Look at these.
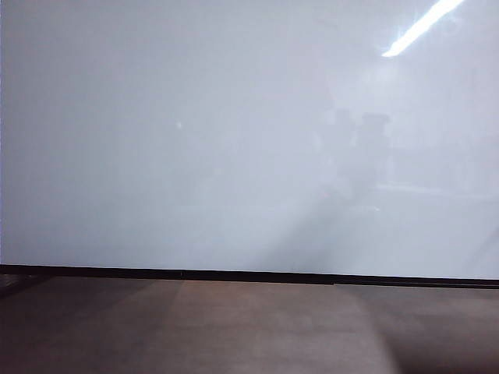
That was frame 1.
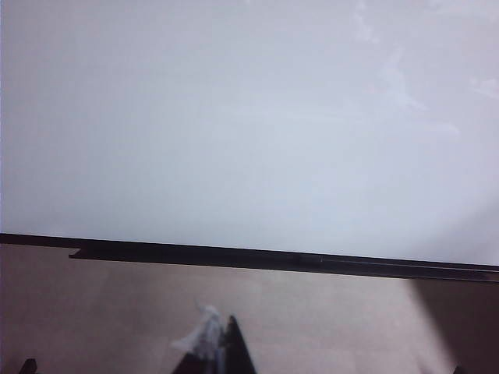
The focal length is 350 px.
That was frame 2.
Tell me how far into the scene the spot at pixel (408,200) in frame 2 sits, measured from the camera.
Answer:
I'd say 49.0 cm.
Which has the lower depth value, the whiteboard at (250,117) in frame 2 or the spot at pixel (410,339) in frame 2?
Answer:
The whiteboard at (250,117) in frame 2, by the look of it.
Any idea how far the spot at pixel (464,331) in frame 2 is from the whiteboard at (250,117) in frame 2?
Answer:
Around 136.5 cm.
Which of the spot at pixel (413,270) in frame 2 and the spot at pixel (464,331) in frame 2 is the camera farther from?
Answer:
The spot at pixel (464,331) in frame 2 is the more distant one.
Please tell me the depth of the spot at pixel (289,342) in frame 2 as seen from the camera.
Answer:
Roughly 123.6 cm from the viewpoint.
